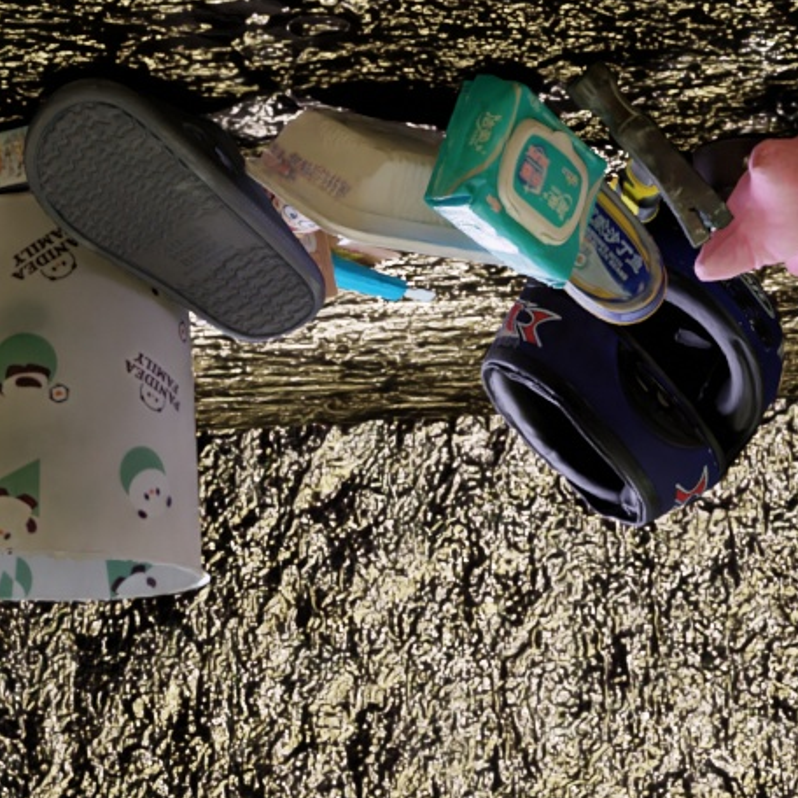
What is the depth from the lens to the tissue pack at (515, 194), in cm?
101.8
